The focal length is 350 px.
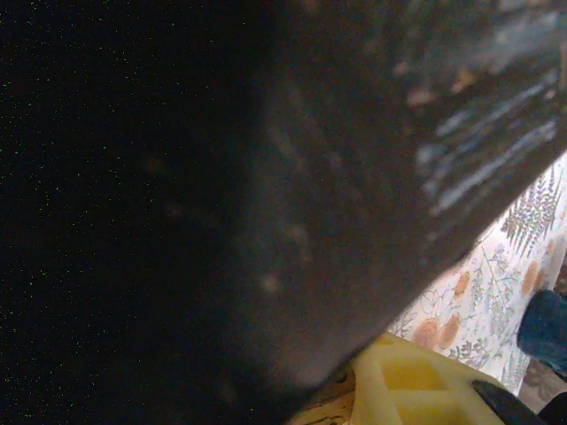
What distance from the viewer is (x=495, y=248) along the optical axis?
0.923 feet

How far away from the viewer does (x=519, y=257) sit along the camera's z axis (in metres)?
0.33

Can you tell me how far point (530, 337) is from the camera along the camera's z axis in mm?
383

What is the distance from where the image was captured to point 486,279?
11.20 inches

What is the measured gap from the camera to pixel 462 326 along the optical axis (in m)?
0.27

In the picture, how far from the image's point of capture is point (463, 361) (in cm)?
29.8

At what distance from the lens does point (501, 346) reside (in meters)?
0.36

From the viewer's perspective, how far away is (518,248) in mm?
319

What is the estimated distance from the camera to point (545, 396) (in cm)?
48.7
